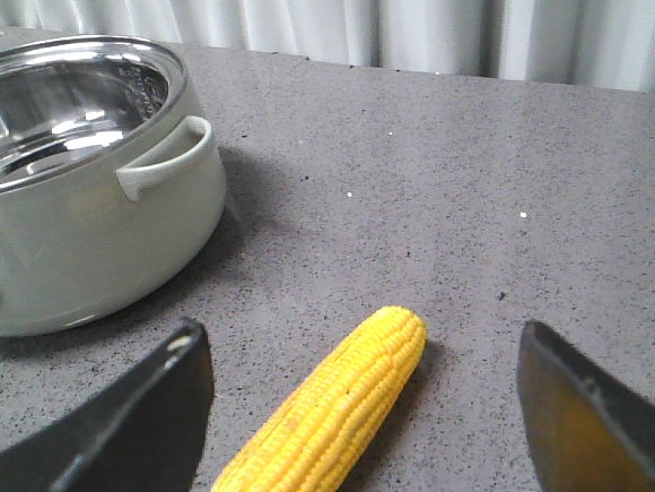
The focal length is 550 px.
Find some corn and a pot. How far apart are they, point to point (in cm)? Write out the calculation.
Corn: pixel (309, 443), depth ≈ 27.0 cm
Pot: pixel (114, 180), depth ≈ 34.5 cm
Gap across the image ≈ 18.4 cm
Depth gap = 34.5 − 27.0 = 7.5 cm
Straight-line distance = √(gap across the image² + depth gap²) = √(18.4² + 7.5²) = 19.9 cm
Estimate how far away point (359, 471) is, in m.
0.305
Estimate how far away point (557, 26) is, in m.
0.625
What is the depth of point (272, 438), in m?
0.271
